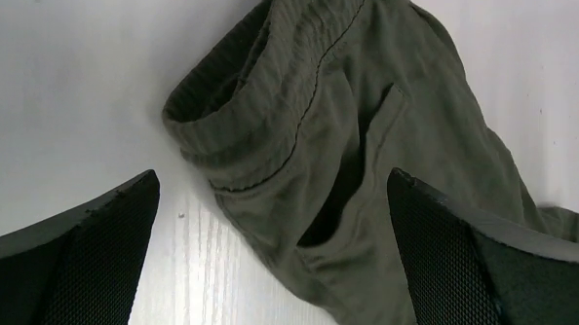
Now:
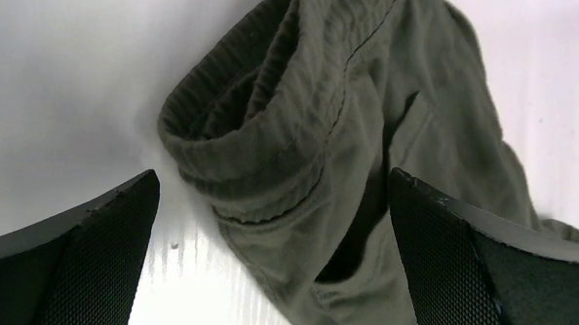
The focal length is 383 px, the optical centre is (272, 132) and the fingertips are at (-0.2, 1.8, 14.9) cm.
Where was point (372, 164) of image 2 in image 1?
[347, 145]
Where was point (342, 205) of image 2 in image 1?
[319, 179]
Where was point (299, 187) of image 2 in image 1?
[273, 159]
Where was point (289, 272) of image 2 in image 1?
[277, 238]
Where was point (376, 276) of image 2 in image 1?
[354, 241]
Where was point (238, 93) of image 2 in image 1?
[228, 88]
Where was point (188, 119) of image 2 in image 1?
[188, 110]
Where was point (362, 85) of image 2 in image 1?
[334, 78]
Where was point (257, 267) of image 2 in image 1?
[250, 233]
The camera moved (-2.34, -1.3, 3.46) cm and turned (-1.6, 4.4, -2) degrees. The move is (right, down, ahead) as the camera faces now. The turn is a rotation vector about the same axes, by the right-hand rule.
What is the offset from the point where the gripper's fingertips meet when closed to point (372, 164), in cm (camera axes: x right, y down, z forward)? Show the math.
Match in image 1: (347, 145)
Lens distortion: small
Corrected for the turn = (347, 145) rotated by (1.6, -4.4, 2) degrees = (317, 136)
Shift in x = 317 - 372 = -55 px
Pixels from centre = 317 - 272 = 45 px
Depth = (focal length * move right - pixels from centre * move ahead) / shift = (383 * (-2.34) - 45 * 3.46) / (-55) = (-896.22 - 155.7) / (-55) = -1051.92 / (-55) = 19.1 cm
Right of the camera = (x - centre x) * depth / focal length = (372 - 272) * 19.1 / 383 = 5.0 cm
Down from the camera = (y - centre y) * depth / focal length = (164 - 132) * 19.1 / 383 = 1.6 cm
From the fingertips = (right, down, depth) - fingertips = (5.0, 1.6, 19.1) - (-0.2, 1.8, 14.9) = (5.2, -0.2, 4.2) cm
Between the fingers? no
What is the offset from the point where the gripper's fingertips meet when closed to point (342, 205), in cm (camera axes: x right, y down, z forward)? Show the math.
Match in image 1: (319, 179)
Lens distortion: small
Corrected for the turn = (319, 179) rotated by (1.6, -4.4, 2) degrees = (288, 169)
Shift in x = 288 - 342 = -54 px
Pixels from centre = 288 - 272 = 16 px
Depth = (focal length * move right - pixels from centre * move ahead) / shift = (383 * (-2.34) - 16 * 3.46) / (-54) = (-896.22 - 55.36) / (-54) = -951.58 / (-54) = 17.6 cm
Right of the camera = (x - centre x) * depth / focal length = (342 - 272) * 17.6 / 383 = 3.2 cm
Down from the camera = (y - centre y) * depth / focal length = (205 - 132) * 17.6 / 383 = 3.4 cm
From the fingertips = (right, down, depth) - fingertips = (3.2, 3.4, 17.6) - (-0.2, 1.8, 14.9) = (3.4, 1.6, 2.7) cm
Between the fingers? no
